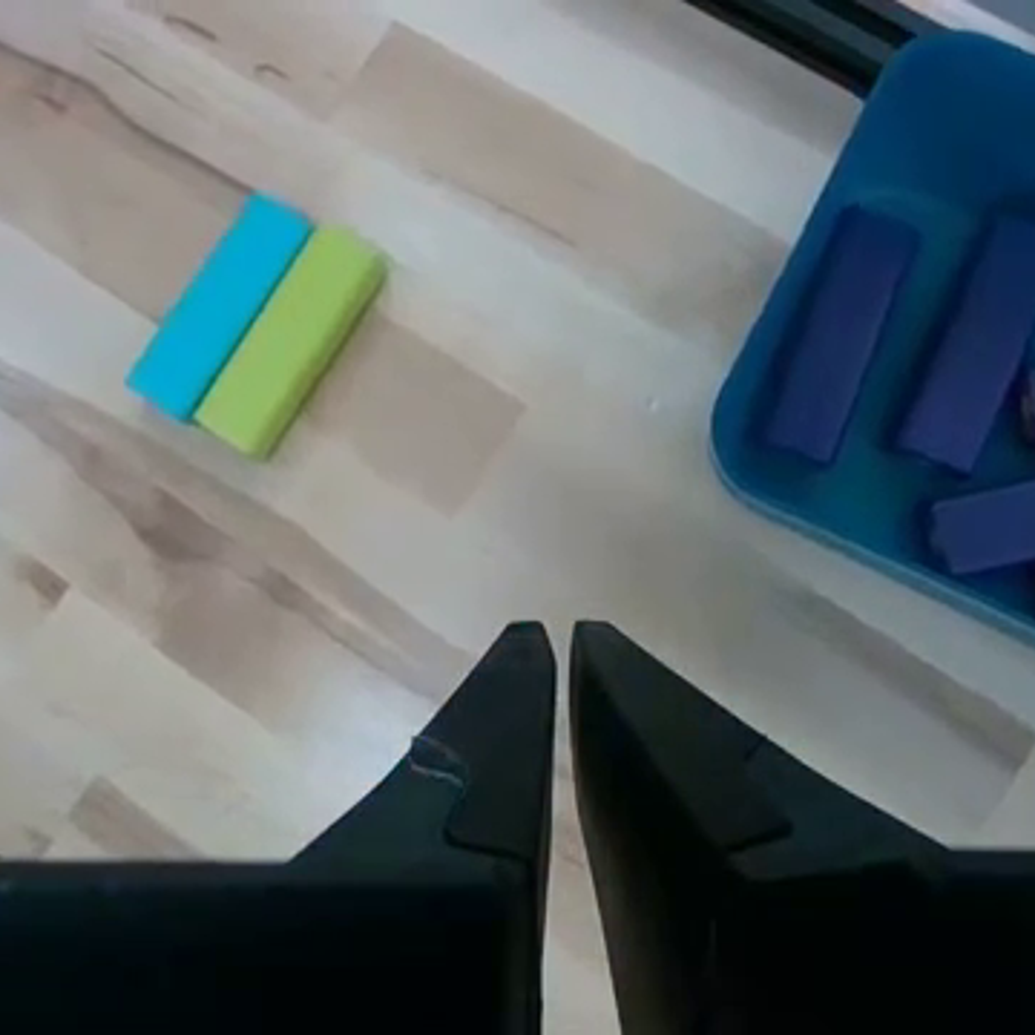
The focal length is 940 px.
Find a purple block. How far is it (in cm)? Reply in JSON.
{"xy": [872, 245], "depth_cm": 27.7}
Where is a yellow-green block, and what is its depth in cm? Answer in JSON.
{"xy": [323, 297], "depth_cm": 29.5}
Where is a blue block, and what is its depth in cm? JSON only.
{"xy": [214, 314], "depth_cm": 29.9}
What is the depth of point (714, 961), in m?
0.063
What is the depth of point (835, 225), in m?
0.279
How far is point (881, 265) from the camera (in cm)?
27.6
